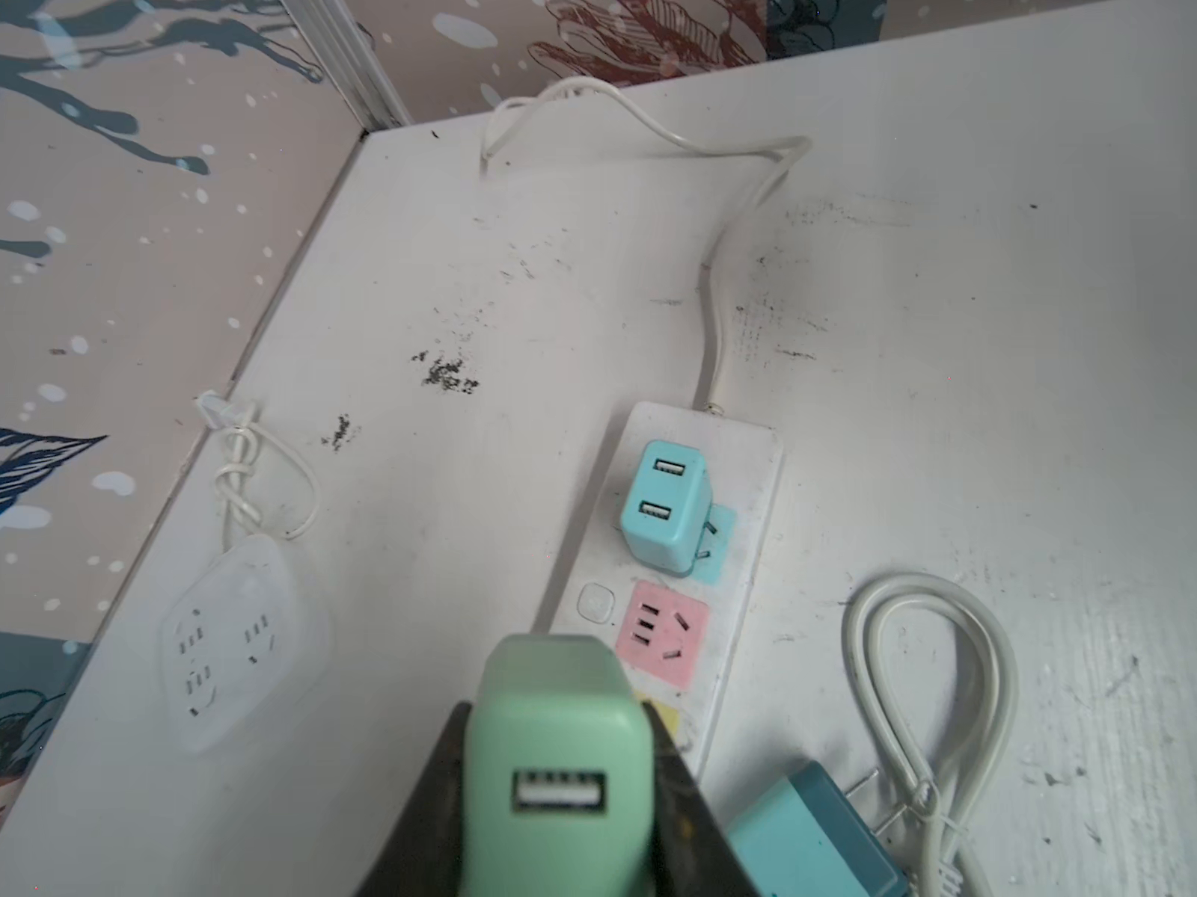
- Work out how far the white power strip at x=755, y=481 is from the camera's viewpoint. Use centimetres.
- Roughly 23.3 centimetres.
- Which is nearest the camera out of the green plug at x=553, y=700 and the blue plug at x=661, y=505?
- The green plug.
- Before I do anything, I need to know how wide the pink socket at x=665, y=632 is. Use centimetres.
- I'd estimate 3.4 centimetres.
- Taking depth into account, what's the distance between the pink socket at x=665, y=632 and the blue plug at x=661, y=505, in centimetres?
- Best guess: 5.9 centimetres.
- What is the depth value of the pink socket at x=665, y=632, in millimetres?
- Maybe 218 millimetres.
